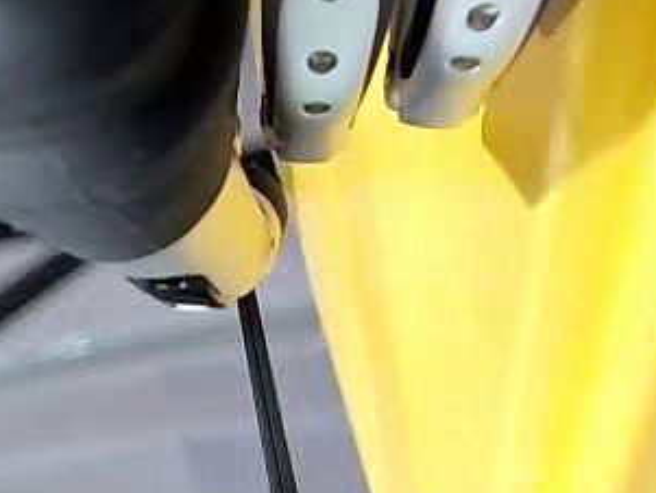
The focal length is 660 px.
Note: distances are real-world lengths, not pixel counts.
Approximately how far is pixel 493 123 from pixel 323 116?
3.2 centimetres

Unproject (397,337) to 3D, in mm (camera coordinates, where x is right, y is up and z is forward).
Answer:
(22, -29, 217)

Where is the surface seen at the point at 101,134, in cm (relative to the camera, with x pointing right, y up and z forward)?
(-2.4, 1.2, 6.7)

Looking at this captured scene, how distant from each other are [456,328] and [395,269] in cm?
4.5

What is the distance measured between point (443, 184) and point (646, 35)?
69 millimetres

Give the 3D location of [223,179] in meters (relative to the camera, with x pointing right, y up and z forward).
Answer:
(-0.017, 0.011, 0.104)

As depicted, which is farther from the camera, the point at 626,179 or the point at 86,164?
the point at 626,179

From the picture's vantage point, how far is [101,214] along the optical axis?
83mm

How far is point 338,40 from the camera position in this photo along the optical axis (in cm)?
9.7

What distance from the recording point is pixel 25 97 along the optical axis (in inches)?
2.24

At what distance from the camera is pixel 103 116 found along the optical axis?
0.07 metres

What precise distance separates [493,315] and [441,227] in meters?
0.03

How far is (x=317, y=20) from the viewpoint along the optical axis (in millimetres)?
93

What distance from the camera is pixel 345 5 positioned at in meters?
0.09

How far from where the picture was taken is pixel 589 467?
0.439 ft

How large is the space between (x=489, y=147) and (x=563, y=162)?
20mm

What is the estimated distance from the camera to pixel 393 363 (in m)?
0.23

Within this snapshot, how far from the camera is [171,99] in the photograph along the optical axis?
0.07 metres

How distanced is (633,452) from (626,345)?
2.4cm

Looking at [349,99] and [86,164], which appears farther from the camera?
[349,99]
